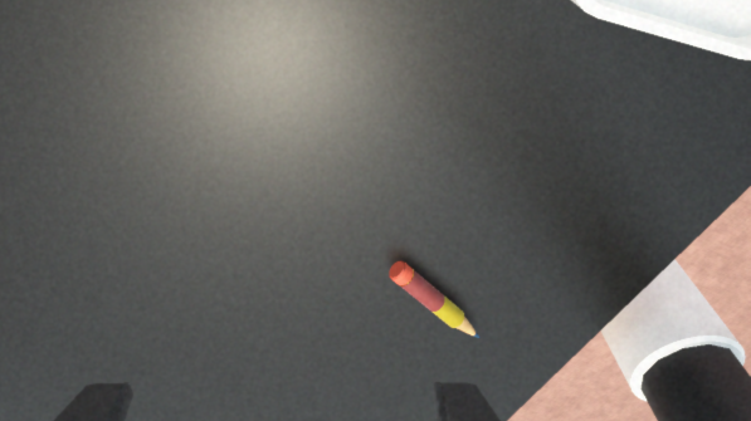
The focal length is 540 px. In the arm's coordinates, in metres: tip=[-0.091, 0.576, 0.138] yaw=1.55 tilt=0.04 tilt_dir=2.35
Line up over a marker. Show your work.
Marker: pixel (430, 297)
Where the gripper would land: (306, 23)
Gap right in the image ≈ 0.084 m
Gap up in the image ≈ -0.195 m
Image right, in the arm's axes = (cos(yaw), sin(yaw)) = (cos(1.55), sin(1.55)) = (0.021, 1.000)
Image up, in the arm's axes = (-sin(yaw), cos(yaw)) = (-1.000, 0.021)
Move = gap right × image right + gap up × image up = 0.084 × (0.021, 1.000) + (-0.195) × (-1.000, 0.021) = (0.197, 0.080) m
Goal = tip + move = (-0.091, 0.576) + (0.197, 0.080) = (0.106, 0.656) m
Distance to move = √(0.197² + 0.080²) = 0.213 m
Lined up before moving (within 0.02 m)? 0.213 ≥ 0.02, so no
